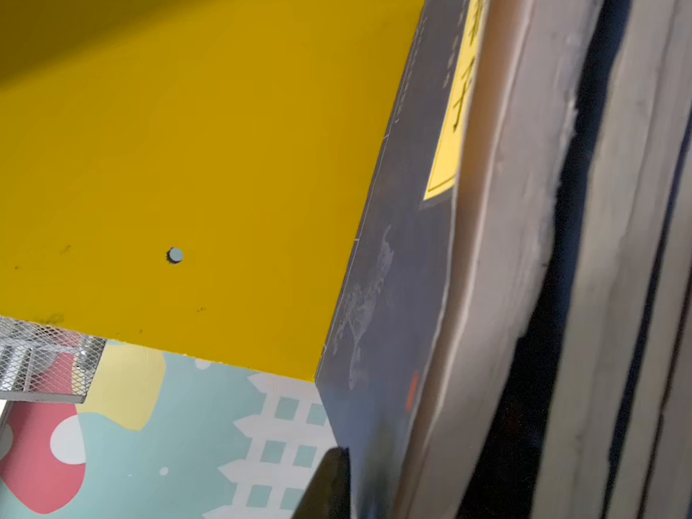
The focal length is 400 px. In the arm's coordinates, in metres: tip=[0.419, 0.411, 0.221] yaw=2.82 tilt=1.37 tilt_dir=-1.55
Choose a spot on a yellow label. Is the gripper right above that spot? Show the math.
Yellow label: at (446, 143)
Spot straight below the gripper: (397, 478)
Gap right in the picture ≈ 0.039 m
Gap up in the picture ≈ 0.072 m
Picture right, in the arm's axes = (cos(yaw), sin(yaw)) = (cos(2.82), sin(2.82)) = (-0.949, 0.316)
Picture up, in the arm's axes = (-sin(yaw), cos(yaw)) = (-0.316, -0.949)
Move = gap right × picture right + gap up × picture up = 0.039 × (-0.949, 0.316) + 0.072 × (-0.316, -0.949) = (-0.060, -0.056) m
New position = tip + move = (0.419, 0.411) + (-0.060, -0.056) = (0.359, 0.355) m
Distance to move = √((-0.060)² + (-0.056)²) = 0.082 m
Lined up (within 0.02 m)? 0.082 ≥ 0.02, so no
